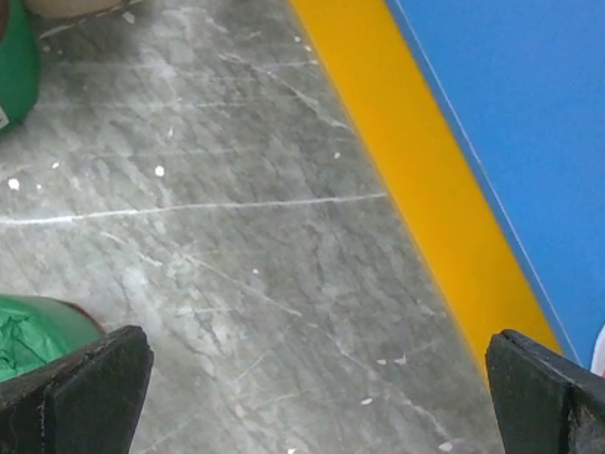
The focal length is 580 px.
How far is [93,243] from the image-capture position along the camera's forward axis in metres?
0.41

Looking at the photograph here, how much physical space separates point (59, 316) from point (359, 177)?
23.4cm

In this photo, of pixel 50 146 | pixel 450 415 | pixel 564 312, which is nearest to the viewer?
pixel 564 312

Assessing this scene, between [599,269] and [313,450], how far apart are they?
9.27 inches

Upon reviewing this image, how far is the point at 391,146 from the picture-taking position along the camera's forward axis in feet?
1.47

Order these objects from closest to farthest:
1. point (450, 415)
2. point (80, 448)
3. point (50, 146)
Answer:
1. point (80, 448)
2. point (50, 146)
3. point (450, 415)

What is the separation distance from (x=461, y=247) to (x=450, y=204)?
0.114ft

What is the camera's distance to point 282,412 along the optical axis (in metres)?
0.41

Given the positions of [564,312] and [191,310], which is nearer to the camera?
[564,312]

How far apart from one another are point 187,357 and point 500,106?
0.26m

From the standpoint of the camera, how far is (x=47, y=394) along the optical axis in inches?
3.78

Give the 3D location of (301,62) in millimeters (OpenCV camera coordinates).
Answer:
(0, -125, 450)

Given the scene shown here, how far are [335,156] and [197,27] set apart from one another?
0.14 metres

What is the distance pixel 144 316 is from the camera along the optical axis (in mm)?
406

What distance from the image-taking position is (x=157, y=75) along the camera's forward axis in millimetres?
429

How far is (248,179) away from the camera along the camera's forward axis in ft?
1.42

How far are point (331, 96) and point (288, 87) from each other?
0.03 meters

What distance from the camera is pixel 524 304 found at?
0.45m

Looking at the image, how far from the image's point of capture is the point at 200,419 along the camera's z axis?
404 millimetres

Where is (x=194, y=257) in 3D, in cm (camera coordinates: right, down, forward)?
(-7.6, 2.2, 41.7)

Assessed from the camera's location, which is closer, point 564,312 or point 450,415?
point 564,312

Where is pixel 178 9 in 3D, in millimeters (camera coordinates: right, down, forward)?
(-90, -158, 438)

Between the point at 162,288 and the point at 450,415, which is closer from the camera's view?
the point at 162,288
